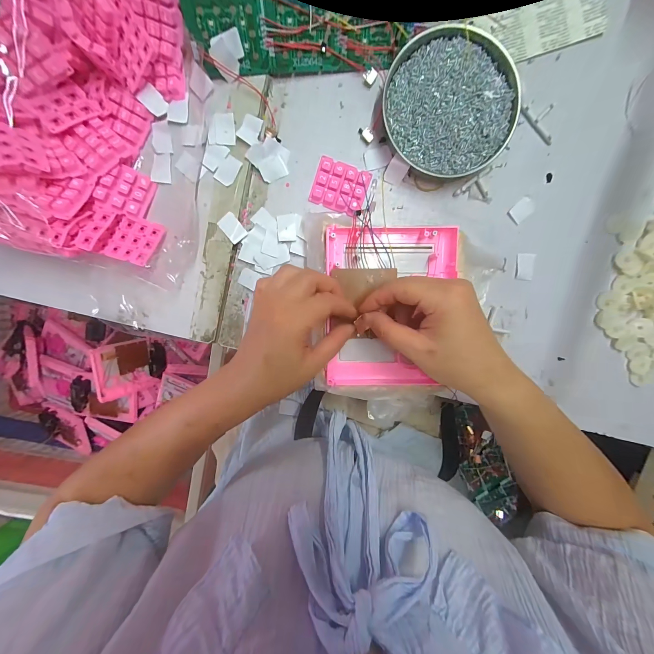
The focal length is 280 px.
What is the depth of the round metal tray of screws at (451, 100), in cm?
28.9
